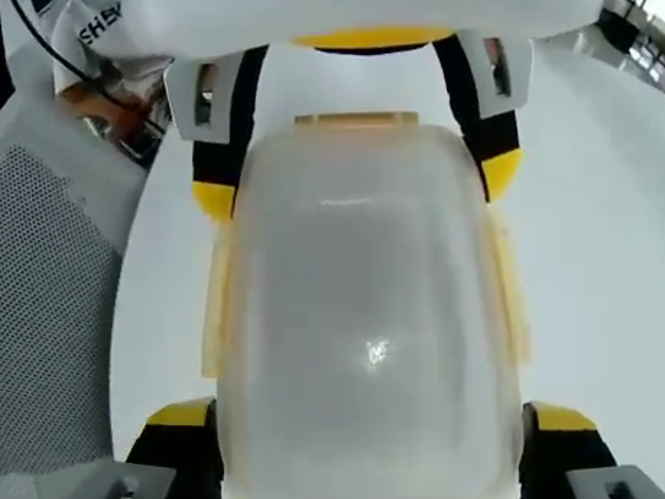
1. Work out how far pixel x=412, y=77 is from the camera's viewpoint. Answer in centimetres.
roughly 27.1 cm
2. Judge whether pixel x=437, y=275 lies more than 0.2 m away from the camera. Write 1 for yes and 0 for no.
0
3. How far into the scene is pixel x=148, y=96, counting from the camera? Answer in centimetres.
roughly 50.0 cm
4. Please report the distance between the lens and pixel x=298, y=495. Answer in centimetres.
roughly 7.6 cm
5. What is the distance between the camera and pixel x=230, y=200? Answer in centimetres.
roughly 13.0 cm
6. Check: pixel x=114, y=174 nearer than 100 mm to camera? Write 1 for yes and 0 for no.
0
